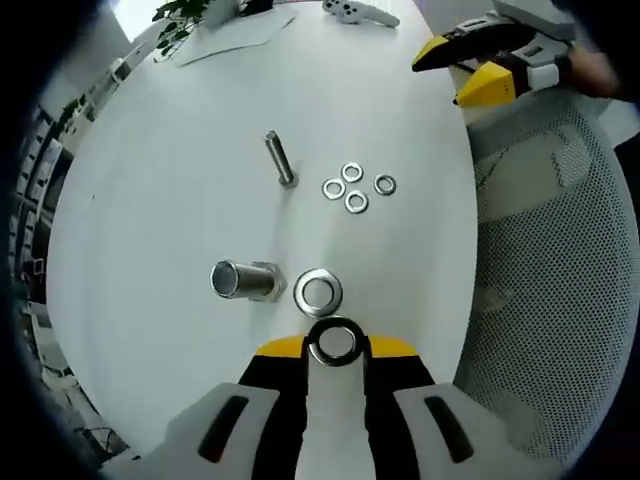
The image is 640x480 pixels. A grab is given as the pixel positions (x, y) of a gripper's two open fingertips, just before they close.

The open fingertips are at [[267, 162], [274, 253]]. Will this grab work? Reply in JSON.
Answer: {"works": false, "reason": "finger_hits_object"}

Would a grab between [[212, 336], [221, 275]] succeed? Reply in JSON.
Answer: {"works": false, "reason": "finger_hits_object"}

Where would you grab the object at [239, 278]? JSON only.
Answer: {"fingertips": [[248, 239], [252, 322]]}

